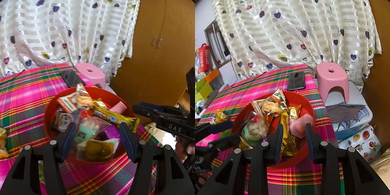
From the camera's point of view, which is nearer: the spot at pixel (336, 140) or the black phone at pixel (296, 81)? spot at pixel (336, 140)
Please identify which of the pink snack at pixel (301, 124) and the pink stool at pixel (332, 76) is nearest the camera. pink snack
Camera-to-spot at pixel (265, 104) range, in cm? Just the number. 22.9
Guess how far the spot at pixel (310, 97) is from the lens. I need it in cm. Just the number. 31.0
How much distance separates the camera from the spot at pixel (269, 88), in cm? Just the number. 42.5
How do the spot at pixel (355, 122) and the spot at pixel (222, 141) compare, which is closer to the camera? spot at pixel (222, 141)
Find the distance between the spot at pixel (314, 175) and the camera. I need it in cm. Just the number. 12.5
